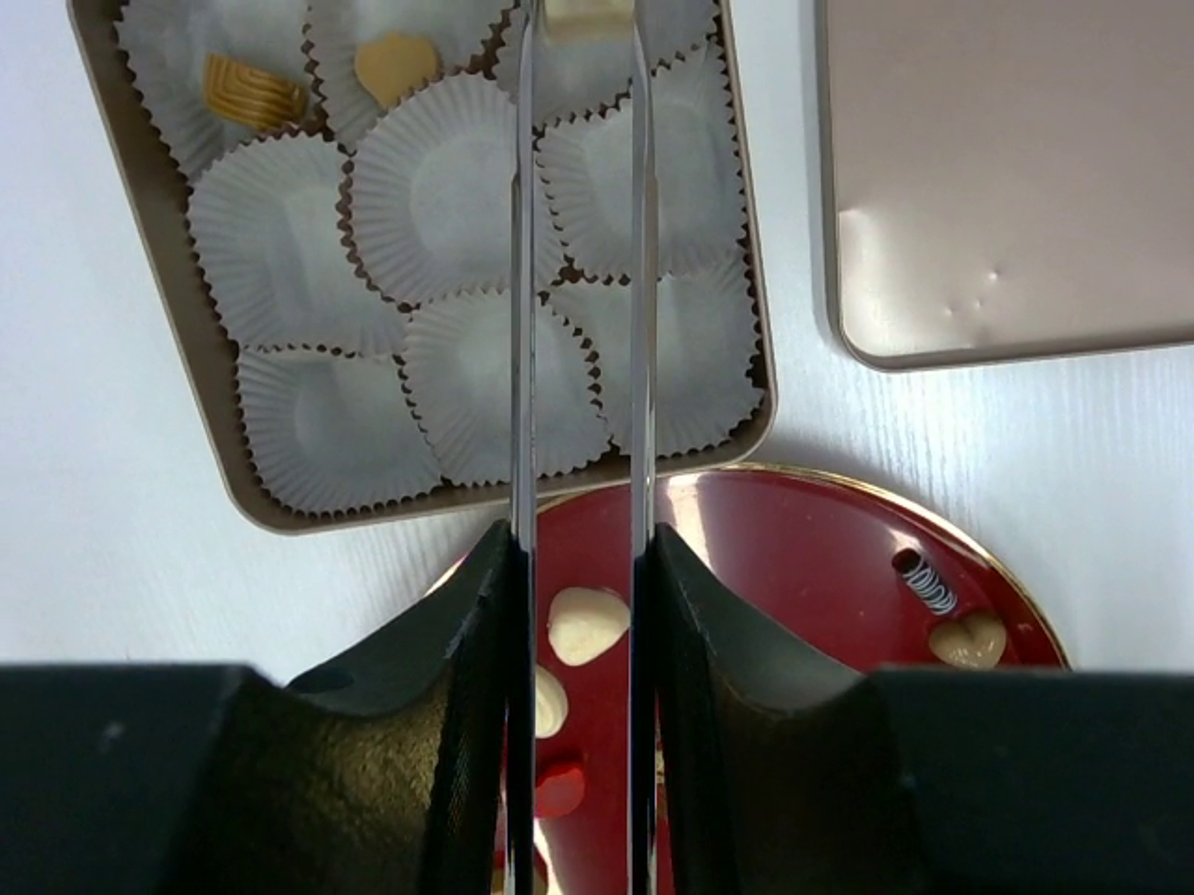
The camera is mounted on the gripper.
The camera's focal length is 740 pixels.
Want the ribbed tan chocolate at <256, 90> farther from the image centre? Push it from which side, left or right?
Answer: Right.
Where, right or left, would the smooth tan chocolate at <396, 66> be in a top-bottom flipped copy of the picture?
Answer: Left.
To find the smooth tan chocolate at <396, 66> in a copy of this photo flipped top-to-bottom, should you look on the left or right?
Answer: Left.
